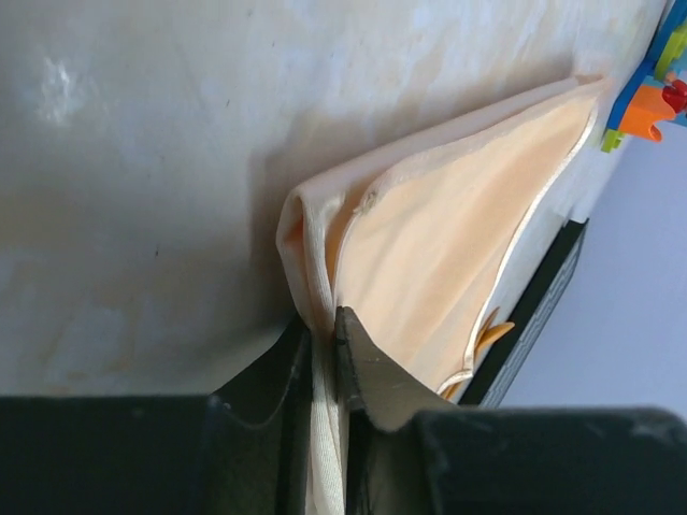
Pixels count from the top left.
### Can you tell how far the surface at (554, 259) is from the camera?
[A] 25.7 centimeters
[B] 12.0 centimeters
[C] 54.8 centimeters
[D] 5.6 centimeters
C

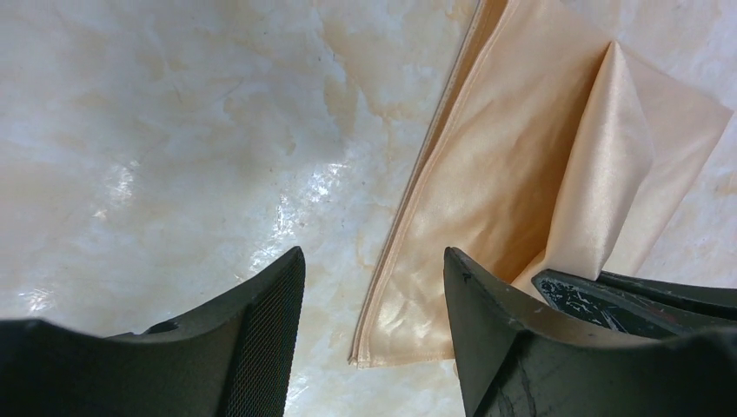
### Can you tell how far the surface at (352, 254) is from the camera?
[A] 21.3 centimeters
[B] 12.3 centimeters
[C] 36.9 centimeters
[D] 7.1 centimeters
A

